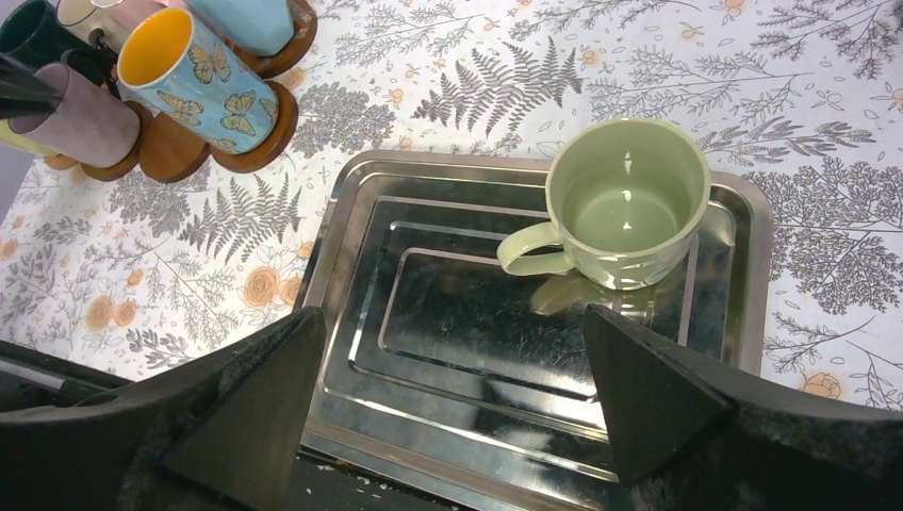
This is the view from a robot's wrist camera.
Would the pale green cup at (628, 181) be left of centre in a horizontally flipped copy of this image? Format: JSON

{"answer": "yes"}

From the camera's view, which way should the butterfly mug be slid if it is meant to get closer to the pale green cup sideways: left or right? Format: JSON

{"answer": "right"}

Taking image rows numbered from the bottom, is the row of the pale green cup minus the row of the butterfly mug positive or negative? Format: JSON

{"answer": "negative"}

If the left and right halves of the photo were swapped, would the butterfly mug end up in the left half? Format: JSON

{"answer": "no"}

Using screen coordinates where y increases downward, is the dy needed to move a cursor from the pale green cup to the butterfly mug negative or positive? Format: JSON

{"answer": "negative"}

